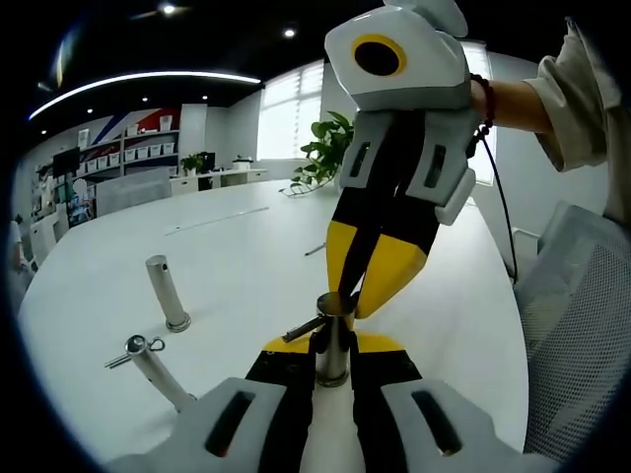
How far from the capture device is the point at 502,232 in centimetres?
167.9

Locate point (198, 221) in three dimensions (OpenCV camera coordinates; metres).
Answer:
(-0.311, -0.046, 0.424)

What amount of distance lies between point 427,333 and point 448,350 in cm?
2.6

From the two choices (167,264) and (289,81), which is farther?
(289,81)

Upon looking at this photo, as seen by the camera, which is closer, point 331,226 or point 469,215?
point 331,226

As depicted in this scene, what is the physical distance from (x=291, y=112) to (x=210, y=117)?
9.193ft

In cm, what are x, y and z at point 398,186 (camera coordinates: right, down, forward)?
(3.6, -2.9, 10.4)

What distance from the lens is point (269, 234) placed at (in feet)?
1.20

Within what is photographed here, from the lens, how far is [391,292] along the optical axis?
99 mm

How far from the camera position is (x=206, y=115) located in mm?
4013

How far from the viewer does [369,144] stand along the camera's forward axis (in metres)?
0.12

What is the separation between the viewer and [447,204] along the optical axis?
0.09 metres

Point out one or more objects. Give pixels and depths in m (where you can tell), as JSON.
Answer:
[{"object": "cotter pin", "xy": [130, 347]}, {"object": "metal pin", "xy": [334, 334], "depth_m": 0.099}]

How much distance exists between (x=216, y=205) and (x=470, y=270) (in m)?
0.67

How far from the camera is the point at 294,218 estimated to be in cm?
47.1

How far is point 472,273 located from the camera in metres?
0.26

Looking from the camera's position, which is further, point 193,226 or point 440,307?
point 193,226

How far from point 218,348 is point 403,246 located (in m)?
0.15
